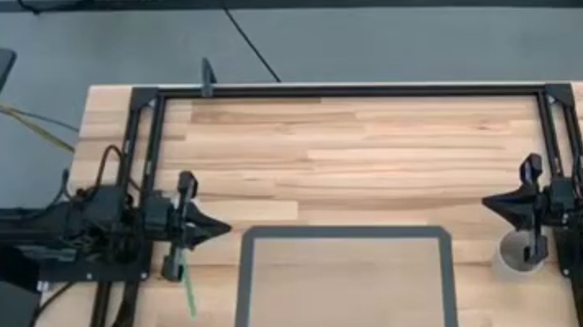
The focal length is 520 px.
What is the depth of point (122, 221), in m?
0.823
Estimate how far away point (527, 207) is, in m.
0.839
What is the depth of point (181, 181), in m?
0.878
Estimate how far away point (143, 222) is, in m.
0.852
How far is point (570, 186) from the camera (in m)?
0.797
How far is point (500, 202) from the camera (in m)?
0.857
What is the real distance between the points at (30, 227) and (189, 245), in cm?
26.4
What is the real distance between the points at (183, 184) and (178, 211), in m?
0.045
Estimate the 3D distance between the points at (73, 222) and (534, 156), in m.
0.771
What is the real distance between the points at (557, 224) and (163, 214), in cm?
62.8
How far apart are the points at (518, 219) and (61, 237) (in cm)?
75.4
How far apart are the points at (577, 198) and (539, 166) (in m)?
0.078
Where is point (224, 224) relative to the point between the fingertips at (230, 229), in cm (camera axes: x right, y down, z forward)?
-1.0, -0.9, -0.5
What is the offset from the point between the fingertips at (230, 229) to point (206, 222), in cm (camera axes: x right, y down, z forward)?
-4.0, -1.1, -0.4
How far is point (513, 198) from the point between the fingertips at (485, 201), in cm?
4.5
